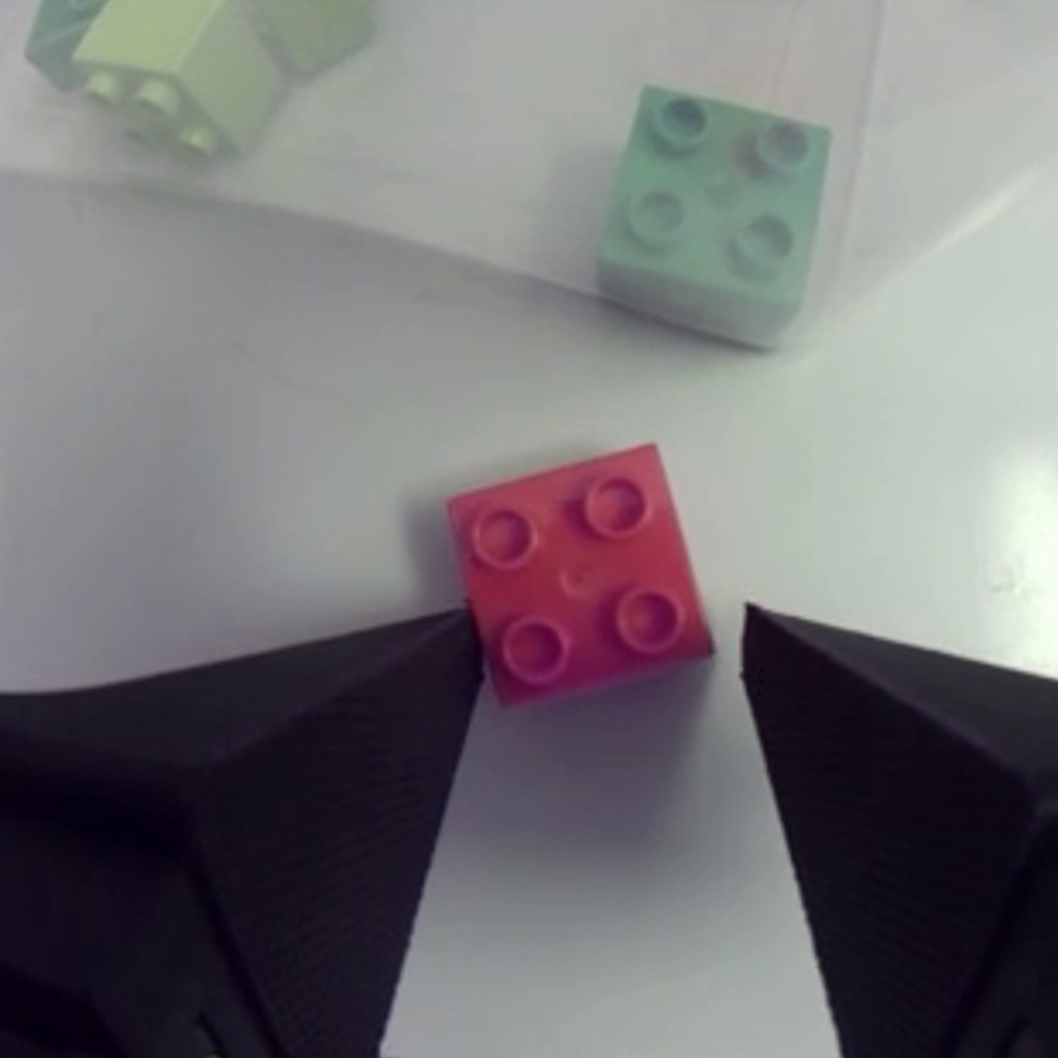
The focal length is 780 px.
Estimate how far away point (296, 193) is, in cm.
13.9
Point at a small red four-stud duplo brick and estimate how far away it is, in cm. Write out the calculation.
Pixel: (580, 563)
Edges: (470, 606), (682, 548)
Span in pixels = sqrt((682 - 470)^2 + (606 - 548)^2) = 220 px
Physical span: about 3.3 cm
Depth = focal length * physical span / span in pixels = 780 * 3.3 / 220 = 11.7 cm
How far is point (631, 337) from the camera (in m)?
0.132
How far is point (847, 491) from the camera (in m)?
0.127
